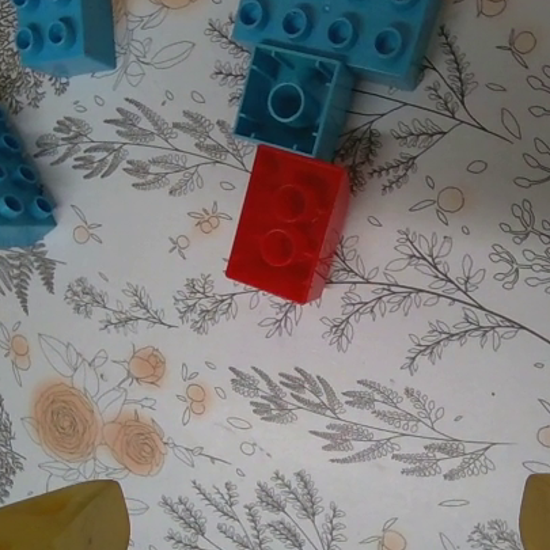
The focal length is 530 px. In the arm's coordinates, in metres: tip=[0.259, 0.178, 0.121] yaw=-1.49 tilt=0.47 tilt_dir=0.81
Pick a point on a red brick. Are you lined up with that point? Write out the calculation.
Red brick: pixel (287, 223)
Where the gripper would land: (416, 369)
Gap right in the image ~ -0.041 m
Gap up in the image ~ 0.053 m
Image right, in the arm's axes = (cos(yaw), sin(yaw)) = (cos(-1.49), sin(-1.49)) = (0.081, -0.997)
Image up, in the arm's axes = (-sin(yaw), cos(yaw)) = (0.997, 0.081)
Move = gap right * image right + gap up * image up = -0.041 * (0.081, -0.997) + 0.053 * (0.997, 0.081) = (0.050, 0.045) m
Target = tip + move = (0.259, 0.178) + (0.050, 0.045) = (0.309, 0.223) m
Length of the move = sqrt(0.050**2 + 0.045**2) = 0.067 m
Lined up (within 0.02 m)? 0.067 >= 0.02, so no
